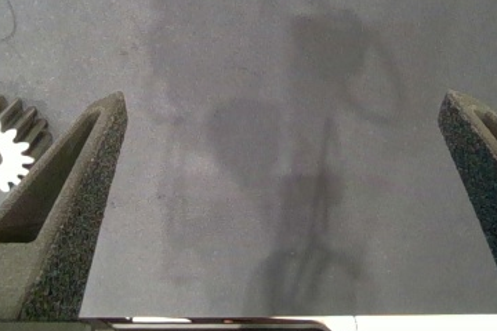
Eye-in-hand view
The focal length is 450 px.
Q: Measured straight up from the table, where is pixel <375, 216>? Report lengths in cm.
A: 0.0 centimeters
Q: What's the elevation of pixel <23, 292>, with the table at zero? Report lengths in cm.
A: 20.2 centimeters
